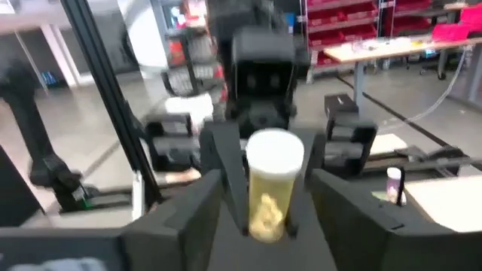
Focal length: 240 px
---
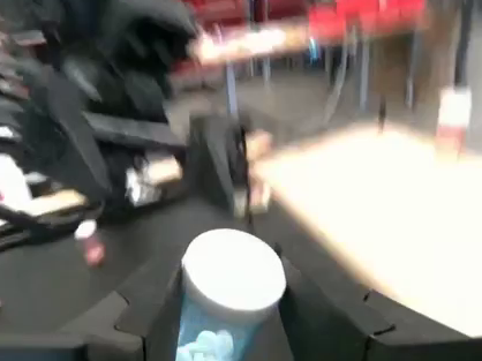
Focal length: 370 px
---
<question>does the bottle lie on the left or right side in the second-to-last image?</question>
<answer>right</answer>
